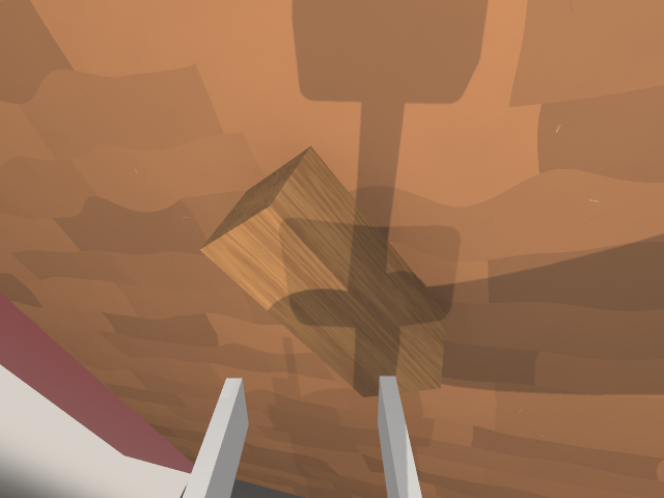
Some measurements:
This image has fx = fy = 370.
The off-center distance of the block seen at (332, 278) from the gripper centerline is 8 millimeters right.
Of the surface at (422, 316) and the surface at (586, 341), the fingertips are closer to the surface at (422, 316).
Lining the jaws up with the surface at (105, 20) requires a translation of 92 millimeters left and 141 millimeters up.
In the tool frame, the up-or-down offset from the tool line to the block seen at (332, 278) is 39 millimeters up.
